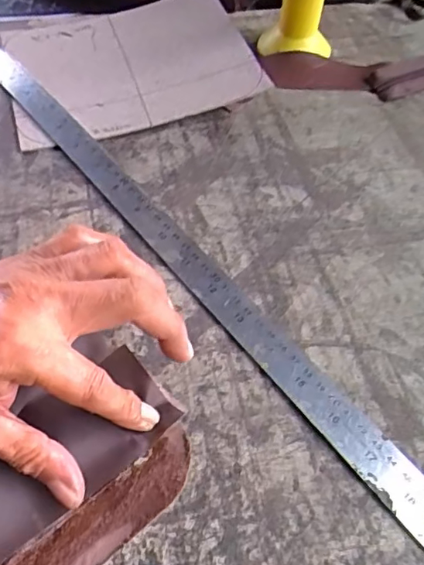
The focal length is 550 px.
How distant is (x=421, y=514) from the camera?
0.252 m

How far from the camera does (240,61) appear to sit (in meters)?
0.451

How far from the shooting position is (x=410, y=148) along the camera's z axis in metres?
0.426

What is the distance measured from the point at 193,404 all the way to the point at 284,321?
74 mm

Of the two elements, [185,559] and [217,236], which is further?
[217,236]

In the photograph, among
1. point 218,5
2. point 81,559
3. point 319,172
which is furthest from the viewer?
point 218,5

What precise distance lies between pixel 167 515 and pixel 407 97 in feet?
1.253

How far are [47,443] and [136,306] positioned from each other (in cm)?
7.1

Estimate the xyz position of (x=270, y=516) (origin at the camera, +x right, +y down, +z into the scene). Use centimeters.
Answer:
(2.7, 10.8, 24.5)

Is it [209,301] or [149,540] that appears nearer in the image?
[149,540]

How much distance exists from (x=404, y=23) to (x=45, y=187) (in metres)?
0.387

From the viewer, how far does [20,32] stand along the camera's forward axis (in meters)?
0.494

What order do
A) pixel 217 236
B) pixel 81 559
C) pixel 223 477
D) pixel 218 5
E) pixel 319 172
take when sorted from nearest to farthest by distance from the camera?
pixel 81 559 → pixel 223 477 → pixel 217 236 → pixel 319 172 → pixel 218 5

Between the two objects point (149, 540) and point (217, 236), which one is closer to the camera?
point (149, 540)

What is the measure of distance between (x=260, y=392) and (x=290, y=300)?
0.209 ft

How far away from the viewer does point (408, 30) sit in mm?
544

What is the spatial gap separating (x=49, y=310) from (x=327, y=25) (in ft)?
1.394

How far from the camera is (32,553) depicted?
0.223m

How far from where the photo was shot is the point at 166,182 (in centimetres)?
38.2

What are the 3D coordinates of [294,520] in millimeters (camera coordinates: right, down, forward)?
(38, 109, 245)

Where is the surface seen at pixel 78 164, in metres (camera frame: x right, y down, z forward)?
(-0.093, -0.082, 0.386)

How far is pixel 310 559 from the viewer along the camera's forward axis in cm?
23.5

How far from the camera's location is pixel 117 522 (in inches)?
9.21
